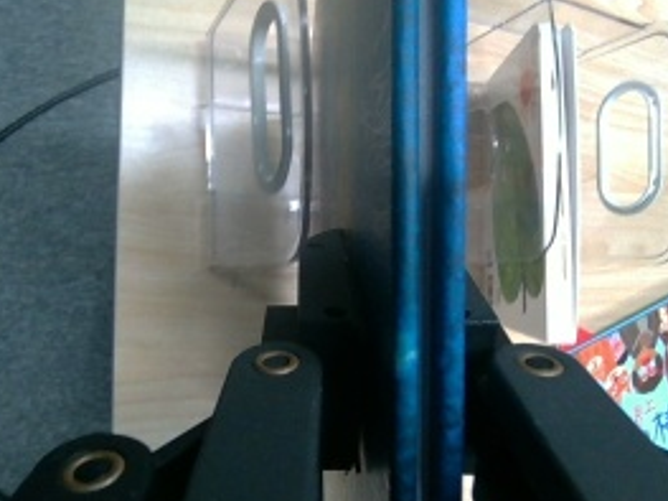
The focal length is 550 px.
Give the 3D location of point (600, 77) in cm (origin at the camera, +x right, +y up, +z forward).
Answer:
(17.6, 11.4, 37.2)

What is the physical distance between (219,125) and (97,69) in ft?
2.290

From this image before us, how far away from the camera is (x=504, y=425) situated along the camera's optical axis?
0.069m

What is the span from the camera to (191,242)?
1.107 ft

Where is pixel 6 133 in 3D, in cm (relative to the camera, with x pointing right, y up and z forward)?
(-51.6, 18.4, 85.5)

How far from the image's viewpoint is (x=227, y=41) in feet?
1.129

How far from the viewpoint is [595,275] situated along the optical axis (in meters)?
0.497

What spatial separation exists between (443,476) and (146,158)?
0.986ft

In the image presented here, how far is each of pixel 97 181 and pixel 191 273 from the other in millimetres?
665

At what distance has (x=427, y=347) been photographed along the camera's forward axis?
6.8 cm

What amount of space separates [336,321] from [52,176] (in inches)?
36.66

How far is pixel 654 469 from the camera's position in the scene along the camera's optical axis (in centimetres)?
5.5

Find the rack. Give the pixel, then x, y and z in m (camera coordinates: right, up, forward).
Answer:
(262, 143), at (-0.045, 0.068, 0.352)

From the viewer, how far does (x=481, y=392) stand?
0.251 feet

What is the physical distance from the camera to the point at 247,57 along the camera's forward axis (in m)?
0.349

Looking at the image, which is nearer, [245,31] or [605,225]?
[245,31]

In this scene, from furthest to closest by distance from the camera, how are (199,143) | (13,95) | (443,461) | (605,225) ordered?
(13,95), (605,225), (199,143), (443,461)

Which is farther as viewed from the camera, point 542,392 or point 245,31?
point 245,31
